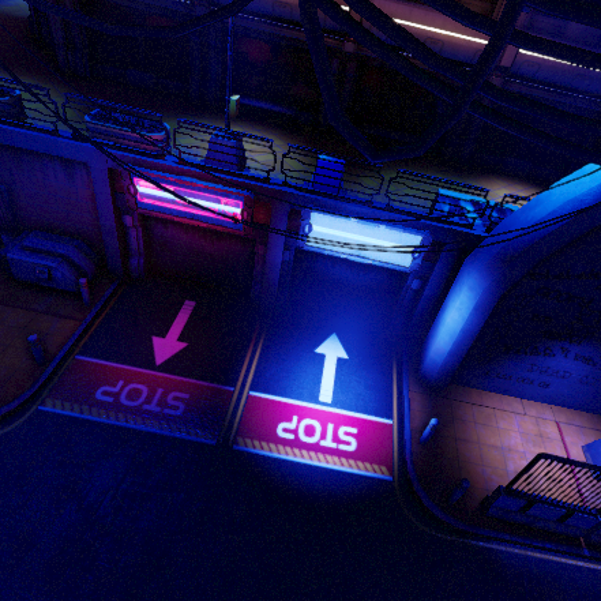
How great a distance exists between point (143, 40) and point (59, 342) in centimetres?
1138

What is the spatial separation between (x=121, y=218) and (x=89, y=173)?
5.34 ft

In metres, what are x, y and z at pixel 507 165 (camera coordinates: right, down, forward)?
(8.23, -5.34, 16.72)

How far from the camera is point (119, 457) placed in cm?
1110

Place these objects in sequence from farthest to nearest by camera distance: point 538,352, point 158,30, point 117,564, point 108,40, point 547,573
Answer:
1. point 108,40
2. point 538,352
3. point 547,573
4. point 117,564
5. point 158,30

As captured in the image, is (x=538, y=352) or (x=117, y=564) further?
(x=538, y=352)

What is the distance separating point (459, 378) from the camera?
13.8m

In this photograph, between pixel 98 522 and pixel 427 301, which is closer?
pixel 98 522

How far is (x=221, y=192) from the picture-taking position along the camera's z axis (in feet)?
40.6

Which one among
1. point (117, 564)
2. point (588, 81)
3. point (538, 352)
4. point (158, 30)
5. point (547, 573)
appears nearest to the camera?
point (158, 30)

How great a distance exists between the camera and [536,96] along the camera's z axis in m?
15.2

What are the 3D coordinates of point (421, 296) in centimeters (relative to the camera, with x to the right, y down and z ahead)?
(401, -14, 1405)

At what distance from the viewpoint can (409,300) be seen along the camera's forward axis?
579 inches

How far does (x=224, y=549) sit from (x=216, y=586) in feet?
2.33

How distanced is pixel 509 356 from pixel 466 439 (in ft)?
9.21

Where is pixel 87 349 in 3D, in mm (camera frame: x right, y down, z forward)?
(-6246, 1448, 13349)

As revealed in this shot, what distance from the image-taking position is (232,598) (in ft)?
30.2

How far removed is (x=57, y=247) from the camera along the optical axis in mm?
14025

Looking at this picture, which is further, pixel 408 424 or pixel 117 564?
pixel 408 424

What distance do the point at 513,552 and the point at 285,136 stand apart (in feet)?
47.9

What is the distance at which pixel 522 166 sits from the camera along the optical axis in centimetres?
1665

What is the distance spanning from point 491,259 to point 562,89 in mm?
8223

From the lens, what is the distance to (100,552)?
9.54 metres
